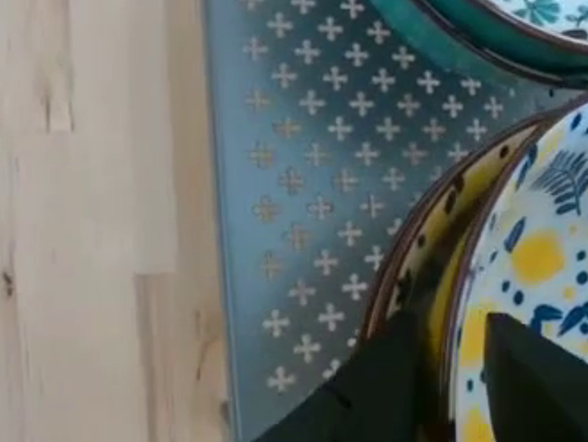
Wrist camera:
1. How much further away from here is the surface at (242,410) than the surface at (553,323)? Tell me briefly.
The surface at (242,410) sits 26 millimetres further back.
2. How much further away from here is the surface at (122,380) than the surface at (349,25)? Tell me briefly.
The surface at (122,380) sits 100 millimetres further back.
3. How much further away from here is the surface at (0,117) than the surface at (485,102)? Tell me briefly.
The surface at (0,117) sits 105 millimetres further back.
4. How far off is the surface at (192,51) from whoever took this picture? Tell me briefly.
Depth: 317 millimetres.
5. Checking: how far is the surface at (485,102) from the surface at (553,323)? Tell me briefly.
Somewhere around 85 millimetres.
